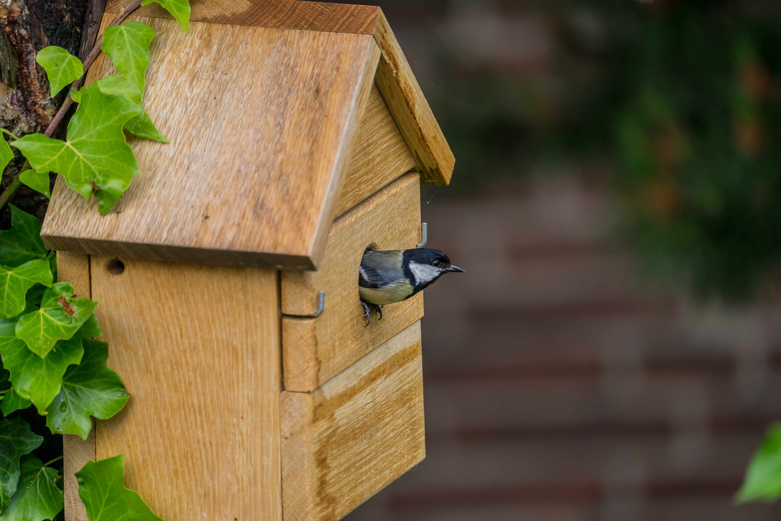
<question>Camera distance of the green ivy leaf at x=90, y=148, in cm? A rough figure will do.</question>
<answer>75 centimetres</answer>
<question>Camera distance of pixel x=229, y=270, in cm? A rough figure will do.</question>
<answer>78 centimetres</answer>
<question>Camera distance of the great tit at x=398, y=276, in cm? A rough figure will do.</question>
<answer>82 centimetres</answer>
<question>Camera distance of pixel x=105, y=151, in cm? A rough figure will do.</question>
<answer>75 centimetres</answer>
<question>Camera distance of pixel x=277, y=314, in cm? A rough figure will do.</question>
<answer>78 centimetres</answer>
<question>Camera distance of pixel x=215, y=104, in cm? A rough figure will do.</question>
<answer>79 centimetres</answer>
